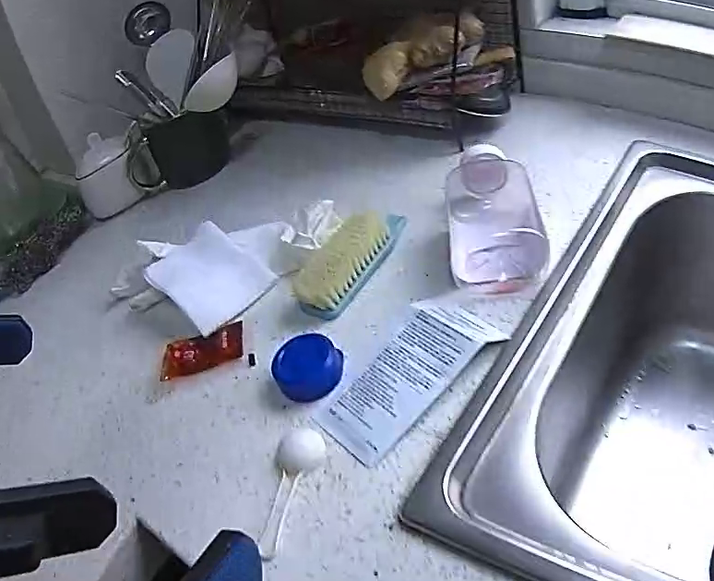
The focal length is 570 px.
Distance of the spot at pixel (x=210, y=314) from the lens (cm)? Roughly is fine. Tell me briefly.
The range from the camera to the spot at pixel (x=210, y=314) is 42 cm.

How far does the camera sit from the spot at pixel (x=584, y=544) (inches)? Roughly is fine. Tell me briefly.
Relative to the camera, the spot at pixel (x=584, y=544) sits at a depth of 9 in.

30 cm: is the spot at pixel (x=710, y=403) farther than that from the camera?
yes

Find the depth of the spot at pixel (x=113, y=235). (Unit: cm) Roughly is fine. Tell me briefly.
In this image, the depth of the spot at pixel (x=113, y=235) is roughly 58 cm.

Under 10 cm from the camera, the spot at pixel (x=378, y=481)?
no

